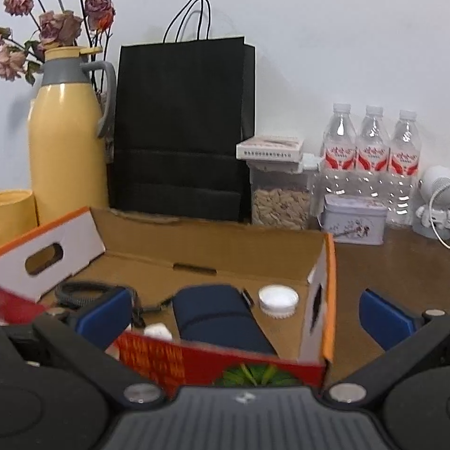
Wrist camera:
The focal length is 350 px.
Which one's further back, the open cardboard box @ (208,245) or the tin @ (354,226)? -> The more distant is the tin.
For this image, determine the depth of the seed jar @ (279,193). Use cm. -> Approximately 56.7 centimeters.
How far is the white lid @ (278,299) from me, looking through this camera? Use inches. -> 13.8 inches from the camera.
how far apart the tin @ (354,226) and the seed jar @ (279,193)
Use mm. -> ~134 millimeters
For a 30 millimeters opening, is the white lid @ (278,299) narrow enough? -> Nope
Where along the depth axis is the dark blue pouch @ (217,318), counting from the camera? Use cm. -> The camera is 28.9 centimeters from the dark blue pouch @ (217,318).
